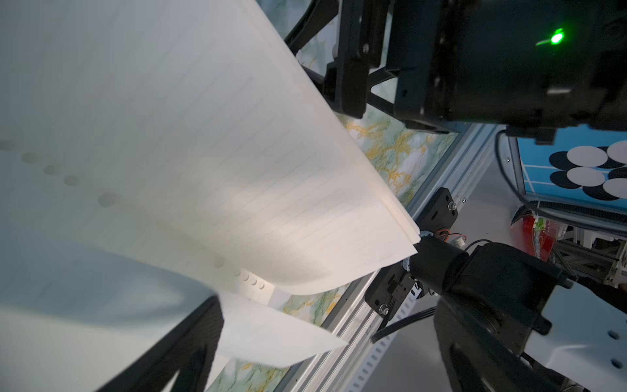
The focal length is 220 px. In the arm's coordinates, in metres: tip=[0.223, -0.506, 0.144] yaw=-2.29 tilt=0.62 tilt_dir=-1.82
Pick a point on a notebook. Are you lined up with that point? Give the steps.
Notebook: at (251, 158)
Spot straight below the gripper: (248, 219)
Gap right in the picture ~ -0.017 m
Gap up in the picture ~ 0.059 m
Picture right, in the arm's axes = (cos(yaw), sin(yaw)) = (cos(-2.29), sin(-2.29)) = (-0.659, -0.752)
Picture up, in the arm's axes = (-sin(yaw), cos(yaw)) = (0.752, -0.659)
Move = gap right * picture right + gap up * picture up = -0.017 * (-0.659, -0.752) + 0.059 * (0.752, -0.659) = (0.056, -0.026) m
Goal = tip + move = (0.223, -0.506) + (0.056, -0.026) = (0.279, -0.532) m
Length of the move = sqrt(0.056**2 + (-0.026)**2) = 0.062 m
Lined up (within 0.02 m)? 0.062 >= 0.02, so no
